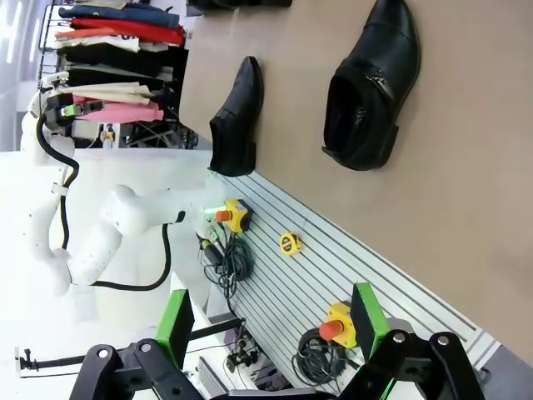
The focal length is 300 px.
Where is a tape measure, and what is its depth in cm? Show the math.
Position in the image: (289, 241)
Edge pixels: (290, 232), (290, 255)
Size in pixels = 255 - 232 = 23 px
Physical size ≈ 5.9 cm
Depth = focal length × physical size / size in pixels = 300 × 5.9 / 23 = 77.0 cm
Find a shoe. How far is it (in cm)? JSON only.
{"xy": [371, 85], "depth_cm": 33.7}
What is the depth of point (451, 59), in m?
0.31
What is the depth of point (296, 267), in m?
0.80
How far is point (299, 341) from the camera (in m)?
0.81
